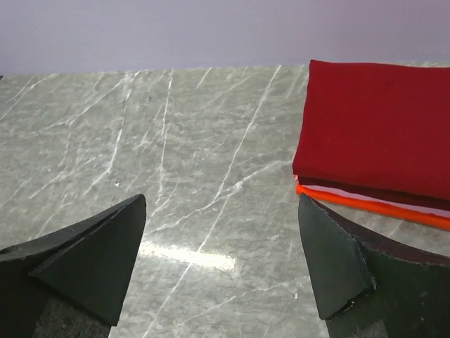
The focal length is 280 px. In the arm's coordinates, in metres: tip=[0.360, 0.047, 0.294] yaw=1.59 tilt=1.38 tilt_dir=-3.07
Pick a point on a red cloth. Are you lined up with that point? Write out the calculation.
Red cloth: pixel (375, 134)
Spot straight below the gripper: (274, 273)
Error right in the image ≈ 0.150 m
Error up in the image ≈ 0.153 m
Image right, in the arm's axes = (cos(yaw), sin(yaw)) = (cos(1.59), sin(1.59)) = (-0.019, 1.000)
Image up, in the arm's axes = (-sin(yaw), cos(yaw)) = (-1.000, -0.019)
Move = error right * image right + error up * image up = 0.150 * (-0.019, 1.000) + 0.153 * (-1.000, -0.019) = (-0.156, 0.147) m
New position = tip + move = (0.360, 0.047) + (-0.156, 0.147) = (0.204, 0.194) m
Length of the move = sqrt((-0.156)^2 + 0.147^2) = 0.214 m
Lined up (within 0.02 m)? 0.214 >= 0.02, so no
